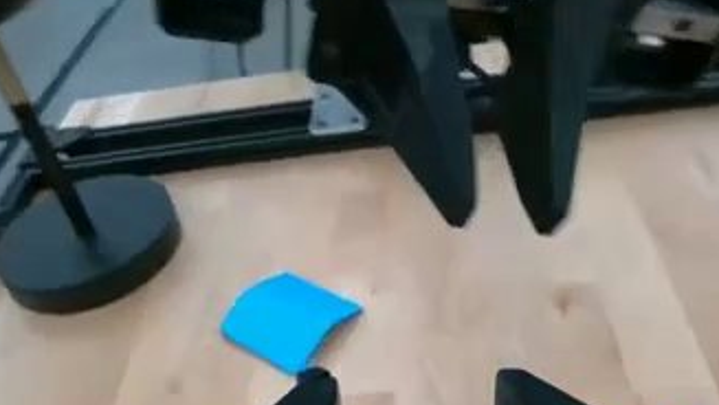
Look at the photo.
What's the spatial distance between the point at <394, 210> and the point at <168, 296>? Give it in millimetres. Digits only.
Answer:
193
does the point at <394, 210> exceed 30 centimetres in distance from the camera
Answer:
Yes
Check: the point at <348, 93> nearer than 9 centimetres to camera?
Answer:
No
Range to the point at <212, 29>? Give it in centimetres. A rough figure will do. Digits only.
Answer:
22
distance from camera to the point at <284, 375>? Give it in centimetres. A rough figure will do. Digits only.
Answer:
46
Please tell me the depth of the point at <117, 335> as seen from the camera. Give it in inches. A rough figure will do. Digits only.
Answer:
20
